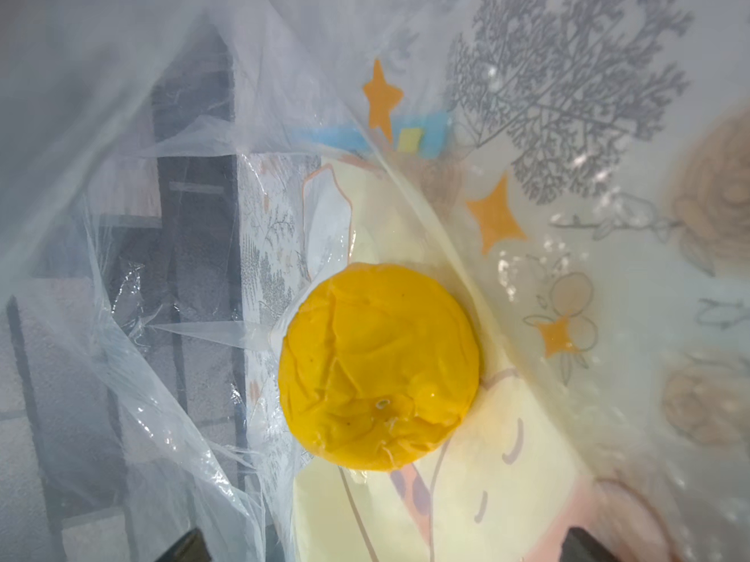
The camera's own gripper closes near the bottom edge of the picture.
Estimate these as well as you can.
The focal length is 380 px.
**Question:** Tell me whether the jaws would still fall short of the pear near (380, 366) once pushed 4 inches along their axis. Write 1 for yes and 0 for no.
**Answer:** 0

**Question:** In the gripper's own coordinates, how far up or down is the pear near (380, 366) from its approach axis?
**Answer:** up 1.0 inches

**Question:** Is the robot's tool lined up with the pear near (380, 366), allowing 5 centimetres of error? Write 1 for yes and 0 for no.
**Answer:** 1

